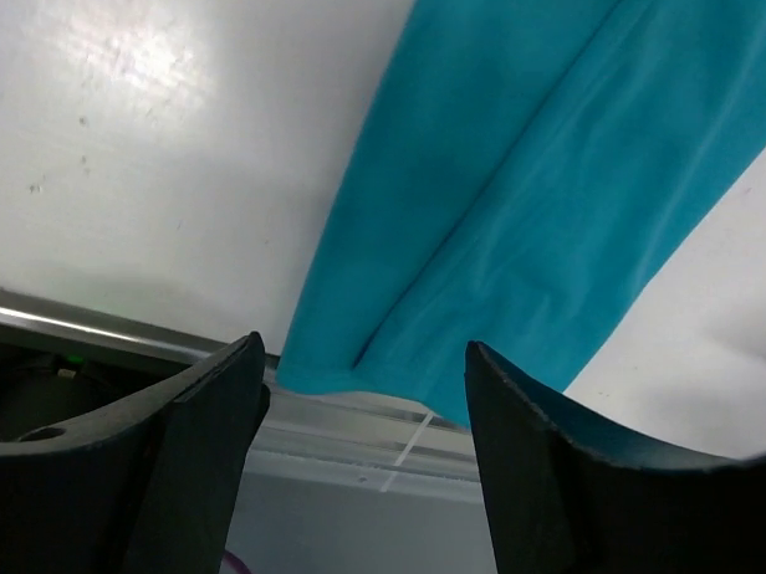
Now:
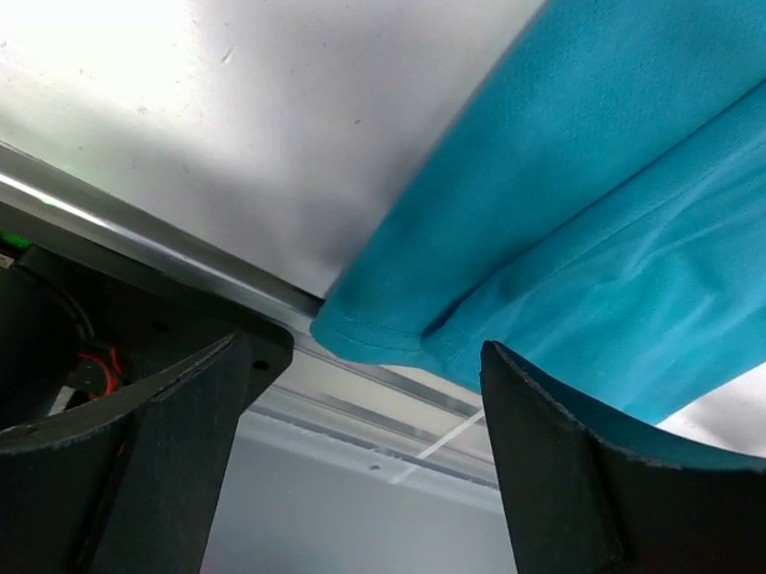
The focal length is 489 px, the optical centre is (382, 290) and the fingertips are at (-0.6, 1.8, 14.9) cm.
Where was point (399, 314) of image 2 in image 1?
[332, 354]
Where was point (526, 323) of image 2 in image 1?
[423, 343]
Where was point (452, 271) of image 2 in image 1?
[357, 318]
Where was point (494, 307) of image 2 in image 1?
[393, 337]
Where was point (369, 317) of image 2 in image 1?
[313, 360]
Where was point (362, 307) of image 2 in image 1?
[306, 354]
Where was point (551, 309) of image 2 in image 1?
[438, 329]
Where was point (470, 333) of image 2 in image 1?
[383, 359]
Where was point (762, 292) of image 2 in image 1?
[582, 284]
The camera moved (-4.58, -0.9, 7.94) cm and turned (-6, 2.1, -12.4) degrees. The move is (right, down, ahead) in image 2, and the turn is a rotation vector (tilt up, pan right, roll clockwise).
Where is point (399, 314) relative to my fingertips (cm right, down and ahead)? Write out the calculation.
Match in image 1: (332, 354)
Lens distortion: small
With the camera's turn undone = (332, 354) rotated by (6, -2.1, 12.4) degrees = (307, 289)
Parallax in x = 307 - 399 = -92 px
Pixels from centre = 307 - 382 = -75 px
Depth = (focal length × move right - pixels from centre × move ahead) / parallax = (489 × (-4.58) - (-75) × 7.94) / (-92) = (-2239.62 - (-595.5)) / (-92) = -1644.12 / (-92) = 17.9 cm
Right of the camera = (x - centre x) × depth / focal length = (399 - 382) × 17.9 / 489 = 0.6 cm
Down from the camera = (y - centre y) × depth / focal length = (314 - 290) × 17.9 / 489 = 0.9 cm
Offset = (right, down, depth) - fingertips = (0.6, 0.9, 17.9) - (-0.6, 1.8, 14.9) = (1.2, -0.9, 3.0) cm
Between the fingers? no
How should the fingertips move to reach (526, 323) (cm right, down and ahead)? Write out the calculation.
Match in image 1: (423, 343)
Lens distortion: small
With the camera's turn undone = (423, 343) rotated by (6, -2.1, 12.4) degrees = (398, 297)
Parallax in x = 398 - 526 = -128 px
Pixels from centre = 398 - 382 = 16 px
Depth = (focal length × move right - pixels from centre × move ahead) / parallax = (489 × (-4.58) - 16 × 7.94) / (-128) = (-2239.62 - 127.04) / (-128) = -2366.66 / (-128) = 18.5 cm
Right of the camera = (x - centre x) × depth / focal length = (526 - 382) × 18.5 / 489 = 5.4 cm
Down from the camera = (y - centre y) × depth / focal length = (323 - 290) × 18.5 / 489 = 1.2 cm
Offset = (right, down, depth) - fingertips = (5.4, 1.2, 18.5) - (-0.6, 1.8, 14.9) = (6.0, -0.6, 3.6) cm
Between the fingers? no
